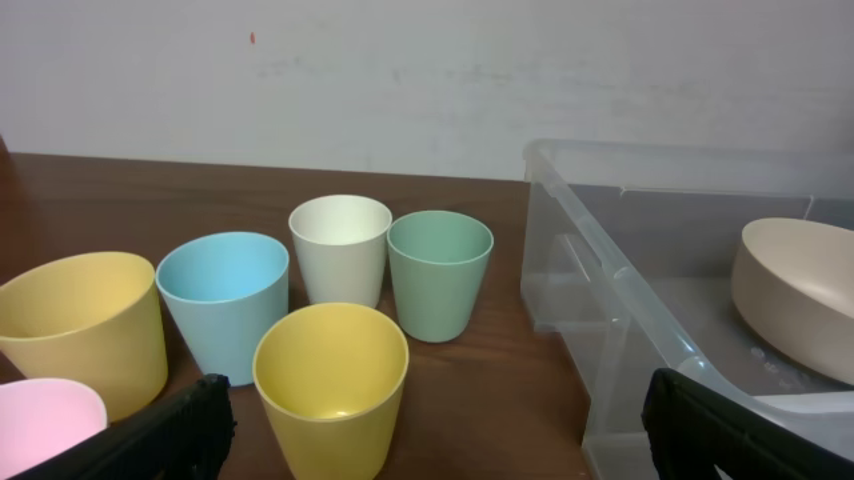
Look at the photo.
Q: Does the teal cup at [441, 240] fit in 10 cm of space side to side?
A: Yes.
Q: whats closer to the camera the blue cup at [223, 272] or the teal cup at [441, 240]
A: The blue cup.
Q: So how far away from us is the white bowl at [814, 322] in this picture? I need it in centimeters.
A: 29.0 cm.
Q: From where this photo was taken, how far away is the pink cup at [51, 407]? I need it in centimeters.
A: 19.0 cm.
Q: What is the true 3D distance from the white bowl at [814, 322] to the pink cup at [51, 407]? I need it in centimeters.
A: 44.0 cm.
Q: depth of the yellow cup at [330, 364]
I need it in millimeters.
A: 258 mm.
